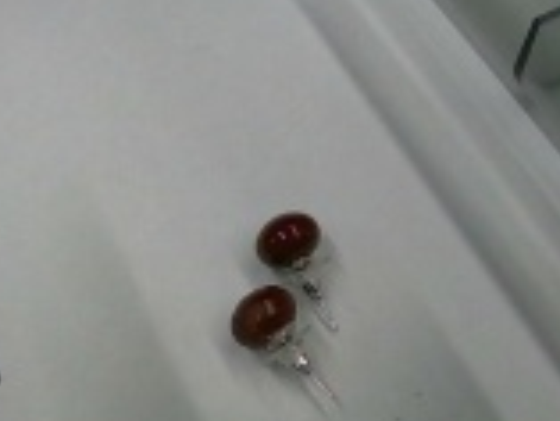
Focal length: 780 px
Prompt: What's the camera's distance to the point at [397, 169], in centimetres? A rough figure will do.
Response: 15 cm.

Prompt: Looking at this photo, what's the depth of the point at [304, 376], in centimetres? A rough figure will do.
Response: 13 cm.

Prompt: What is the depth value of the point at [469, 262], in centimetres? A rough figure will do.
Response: 14 cm.

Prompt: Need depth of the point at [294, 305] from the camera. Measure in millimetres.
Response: 127 mm.

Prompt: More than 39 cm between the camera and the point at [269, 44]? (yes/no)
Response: No.

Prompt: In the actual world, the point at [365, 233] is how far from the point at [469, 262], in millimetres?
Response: 19 mm.

